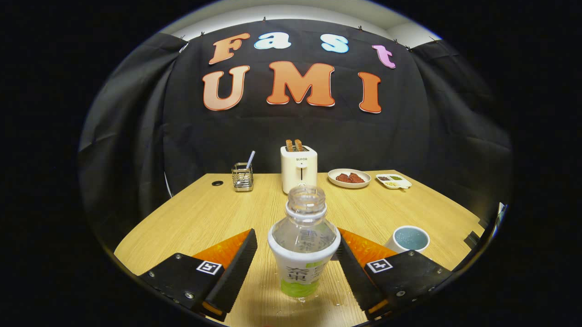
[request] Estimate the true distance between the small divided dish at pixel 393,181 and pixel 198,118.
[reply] 104 cm.
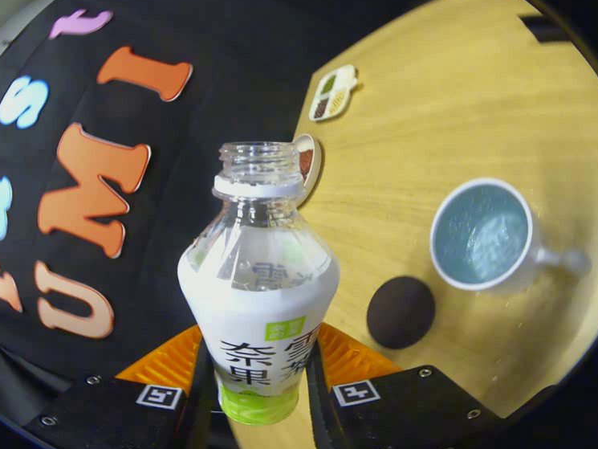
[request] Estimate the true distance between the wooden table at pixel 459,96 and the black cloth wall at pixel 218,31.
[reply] 78 cm.
